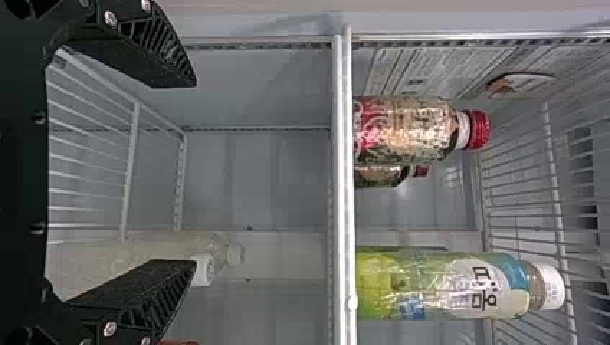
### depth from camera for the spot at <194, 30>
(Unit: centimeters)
Somewhere near 29.1 cm.

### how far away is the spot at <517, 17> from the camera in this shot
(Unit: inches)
The depth is 10.6 in.

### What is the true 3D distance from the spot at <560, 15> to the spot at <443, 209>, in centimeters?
Roughly 38.4 cm.

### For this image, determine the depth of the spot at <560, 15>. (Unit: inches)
10.5 in, roughly.

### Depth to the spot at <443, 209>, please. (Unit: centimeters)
I'd estimate 58.8 cm.

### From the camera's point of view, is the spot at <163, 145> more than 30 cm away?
yes

